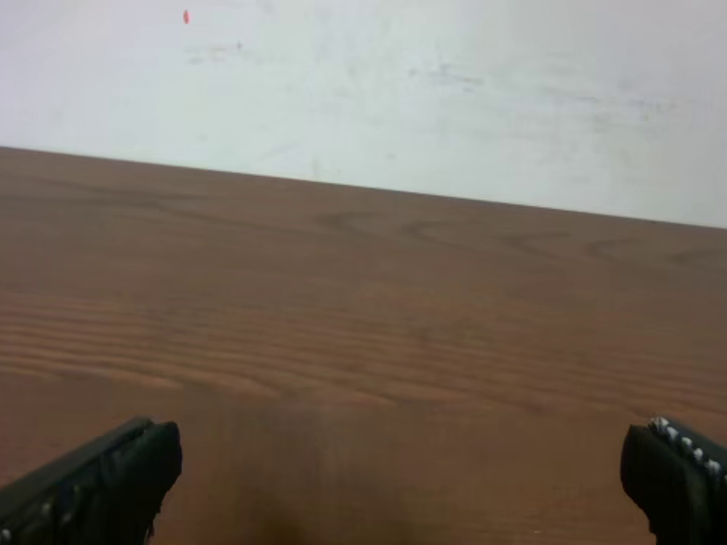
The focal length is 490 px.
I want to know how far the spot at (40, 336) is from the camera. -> 339 mm
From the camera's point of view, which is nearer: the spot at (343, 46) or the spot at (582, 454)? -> the spot at (582, 454)
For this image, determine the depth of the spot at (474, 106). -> 527 mm
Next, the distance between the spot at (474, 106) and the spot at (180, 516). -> 462 mm
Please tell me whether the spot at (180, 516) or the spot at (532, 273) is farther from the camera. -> the spot at (532, 273)
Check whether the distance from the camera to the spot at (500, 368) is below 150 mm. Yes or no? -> no
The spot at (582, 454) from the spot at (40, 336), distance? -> 356 mm
